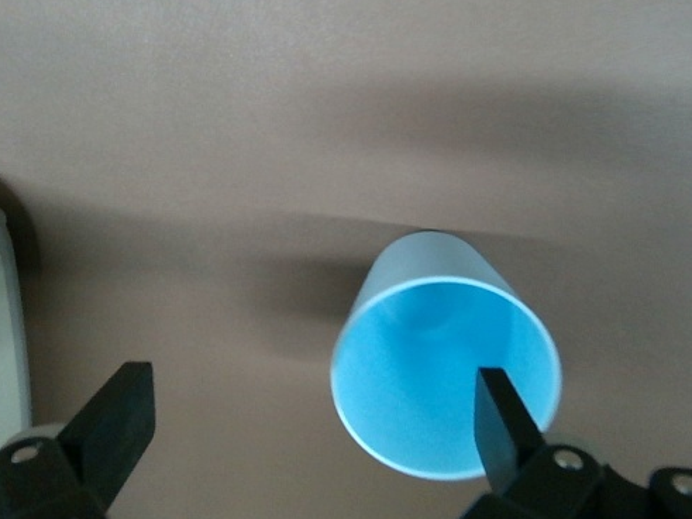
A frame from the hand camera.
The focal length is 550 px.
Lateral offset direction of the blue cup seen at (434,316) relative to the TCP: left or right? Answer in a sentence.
To bring the tool in line with the blue cup seen at (434,316), nudge it right.
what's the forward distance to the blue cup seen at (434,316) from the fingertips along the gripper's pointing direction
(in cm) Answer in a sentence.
The forward distance from the fingertips along the gripper's axis to the blue cup seen at (434,316) is 9.9cm.
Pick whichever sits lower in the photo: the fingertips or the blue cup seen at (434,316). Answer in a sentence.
In the photo, the fingertips appear lower than the blue cup seen at (434,316).
